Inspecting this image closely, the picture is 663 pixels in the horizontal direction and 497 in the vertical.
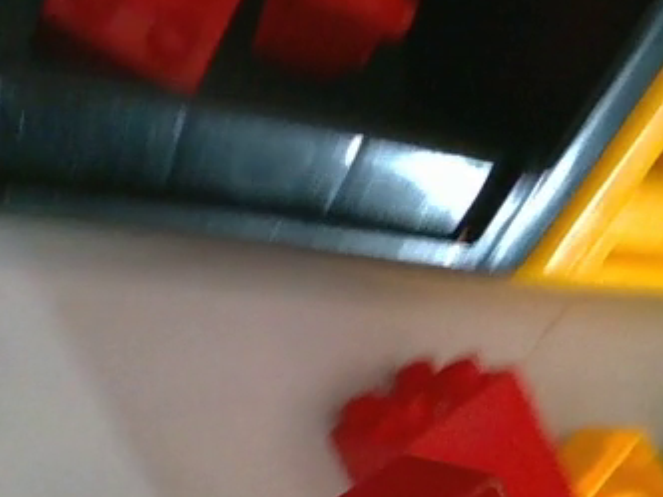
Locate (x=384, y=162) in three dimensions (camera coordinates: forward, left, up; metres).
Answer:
(0.142, -0.009, 0.015)

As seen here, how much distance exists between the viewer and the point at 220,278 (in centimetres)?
16.8

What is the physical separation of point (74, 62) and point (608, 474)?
5.73 inches

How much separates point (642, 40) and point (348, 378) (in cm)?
9.0

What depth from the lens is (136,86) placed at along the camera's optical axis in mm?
121

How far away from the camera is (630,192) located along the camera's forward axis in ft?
0.517

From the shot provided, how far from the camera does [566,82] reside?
0.146m

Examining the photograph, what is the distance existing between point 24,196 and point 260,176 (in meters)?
0.039

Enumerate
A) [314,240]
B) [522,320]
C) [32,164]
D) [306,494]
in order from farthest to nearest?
[522,320]
[306,494]
[314,240]
[32,164]

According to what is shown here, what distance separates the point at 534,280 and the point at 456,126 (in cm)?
3.6

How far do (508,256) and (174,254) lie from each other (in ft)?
0.224

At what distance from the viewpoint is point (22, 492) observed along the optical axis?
143mm

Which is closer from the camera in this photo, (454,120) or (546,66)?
(546,66)

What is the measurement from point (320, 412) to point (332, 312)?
23 millimetres

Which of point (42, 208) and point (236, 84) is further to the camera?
point (236, 84)

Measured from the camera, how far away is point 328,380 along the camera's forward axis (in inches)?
6.95

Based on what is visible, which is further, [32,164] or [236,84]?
[236,84]

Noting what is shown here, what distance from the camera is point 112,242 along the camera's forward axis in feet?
0.520

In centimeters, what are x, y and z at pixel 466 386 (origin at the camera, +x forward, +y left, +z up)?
(15.9, -2.7, -2.8)

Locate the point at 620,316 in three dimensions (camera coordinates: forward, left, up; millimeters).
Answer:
(220, -78, -19)

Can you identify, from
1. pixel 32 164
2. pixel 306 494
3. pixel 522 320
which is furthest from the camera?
pixel 522 320

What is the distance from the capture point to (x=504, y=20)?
0.531 feet

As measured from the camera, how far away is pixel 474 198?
15.2cm
